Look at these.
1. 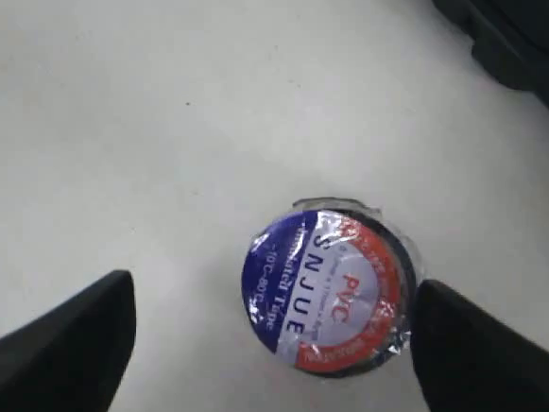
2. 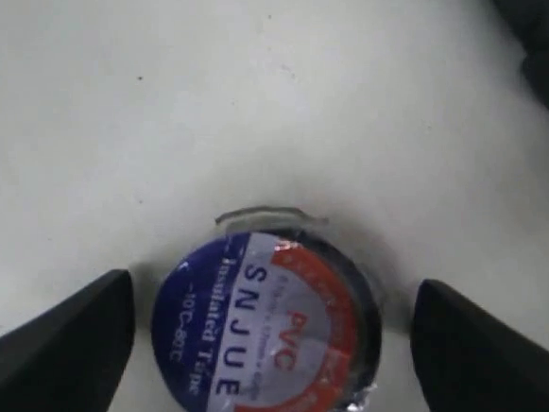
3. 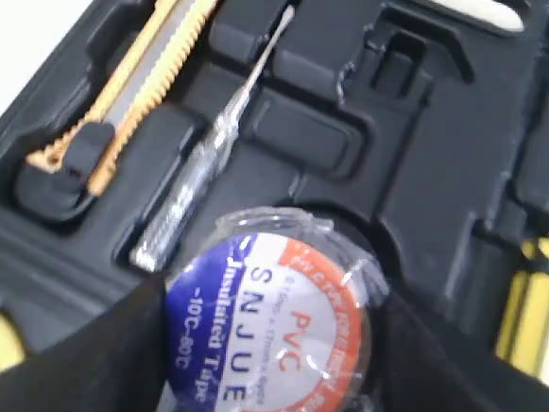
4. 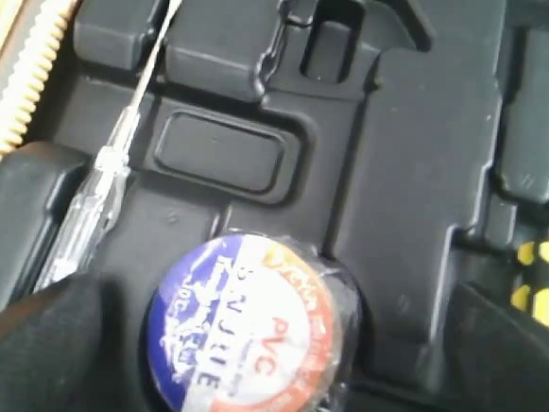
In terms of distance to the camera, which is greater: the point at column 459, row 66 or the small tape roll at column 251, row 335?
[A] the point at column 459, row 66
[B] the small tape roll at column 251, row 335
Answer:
A
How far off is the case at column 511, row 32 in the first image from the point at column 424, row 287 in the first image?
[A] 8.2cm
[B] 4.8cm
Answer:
A
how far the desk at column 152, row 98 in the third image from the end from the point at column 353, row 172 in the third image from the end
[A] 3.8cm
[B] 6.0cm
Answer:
B
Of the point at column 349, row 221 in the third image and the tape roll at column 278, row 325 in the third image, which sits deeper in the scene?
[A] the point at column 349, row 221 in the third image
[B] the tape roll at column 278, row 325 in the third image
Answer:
A
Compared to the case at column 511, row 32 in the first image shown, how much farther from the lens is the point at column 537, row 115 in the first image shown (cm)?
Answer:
2.2cm
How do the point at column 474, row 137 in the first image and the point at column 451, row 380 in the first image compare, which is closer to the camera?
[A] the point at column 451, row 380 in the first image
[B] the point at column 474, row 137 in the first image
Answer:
A
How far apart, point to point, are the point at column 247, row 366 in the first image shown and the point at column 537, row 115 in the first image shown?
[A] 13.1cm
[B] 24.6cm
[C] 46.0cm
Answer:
A
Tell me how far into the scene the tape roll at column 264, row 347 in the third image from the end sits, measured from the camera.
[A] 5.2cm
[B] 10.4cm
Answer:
B
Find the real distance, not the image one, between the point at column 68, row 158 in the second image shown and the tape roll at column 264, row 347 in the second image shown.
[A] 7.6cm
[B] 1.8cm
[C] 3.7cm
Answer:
A
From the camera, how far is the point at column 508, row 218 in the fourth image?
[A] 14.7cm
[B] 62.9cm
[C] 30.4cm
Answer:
A
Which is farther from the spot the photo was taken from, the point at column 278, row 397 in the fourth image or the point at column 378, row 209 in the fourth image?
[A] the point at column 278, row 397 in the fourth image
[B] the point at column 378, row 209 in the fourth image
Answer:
B
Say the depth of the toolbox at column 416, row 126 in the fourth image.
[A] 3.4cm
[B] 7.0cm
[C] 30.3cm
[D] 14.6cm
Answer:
D
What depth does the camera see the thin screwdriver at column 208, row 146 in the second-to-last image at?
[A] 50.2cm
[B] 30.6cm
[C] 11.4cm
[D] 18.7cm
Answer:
D
